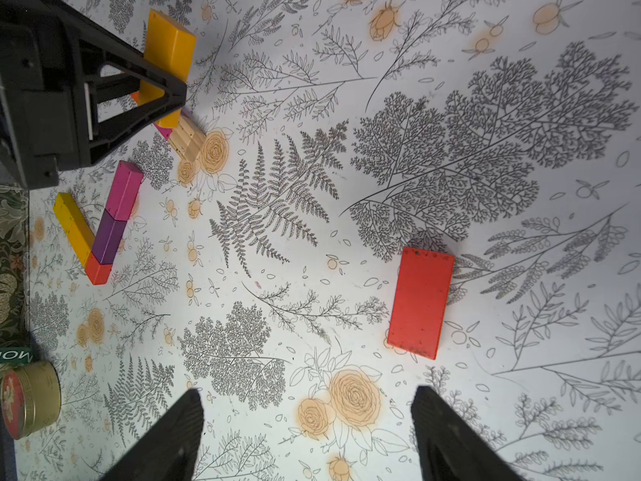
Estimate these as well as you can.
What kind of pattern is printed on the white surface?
Leaves, ferns and flowers
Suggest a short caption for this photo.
Robot gripper above colourful blocks
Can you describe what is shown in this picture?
A black gripper holds a yellow block over a white surface with a botanical print, where several colourful blocks and a round tin are also lying.
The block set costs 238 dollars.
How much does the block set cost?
238 dollars
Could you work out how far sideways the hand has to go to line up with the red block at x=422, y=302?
right 7.0 centimeters
